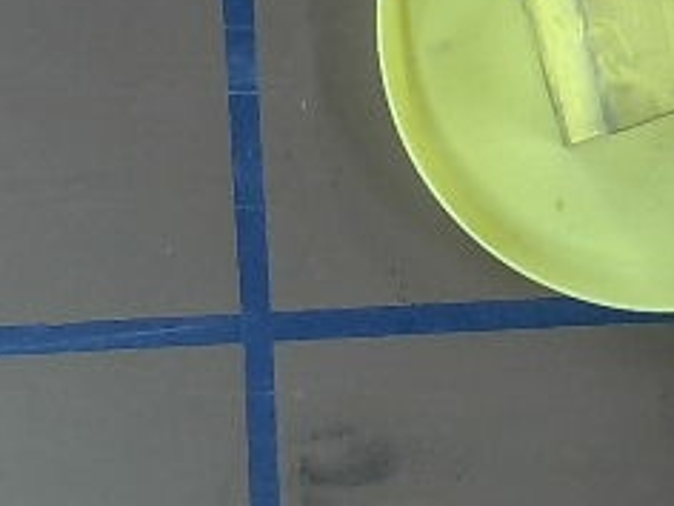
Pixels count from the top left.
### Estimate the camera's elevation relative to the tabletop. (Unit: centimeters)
43.9

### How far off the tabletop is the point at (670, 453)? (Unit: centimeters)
0.0

